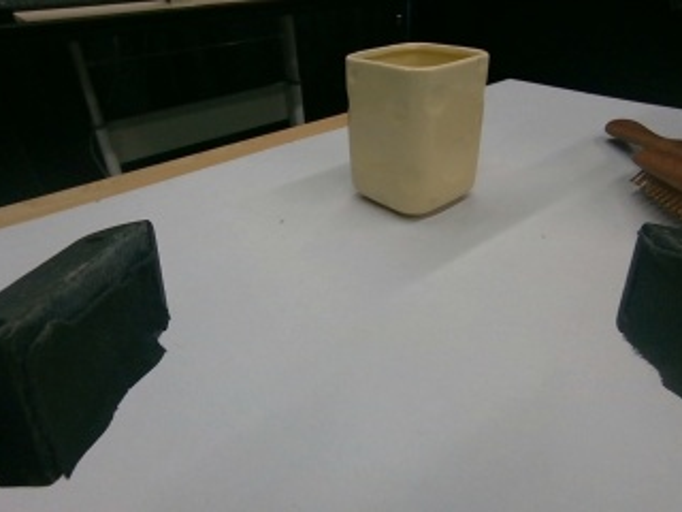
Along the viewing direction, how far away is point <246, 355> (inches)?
9.5 in.

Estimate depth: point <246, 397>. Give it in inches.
8.6 in.

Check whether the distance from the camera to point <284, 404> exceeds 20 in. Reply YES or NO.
NO.

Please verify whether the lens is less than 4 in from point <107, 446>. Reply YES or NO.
NO.

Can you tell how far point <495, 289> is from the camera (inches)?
10.9 in.

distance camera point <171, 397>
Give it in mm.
220 mm.

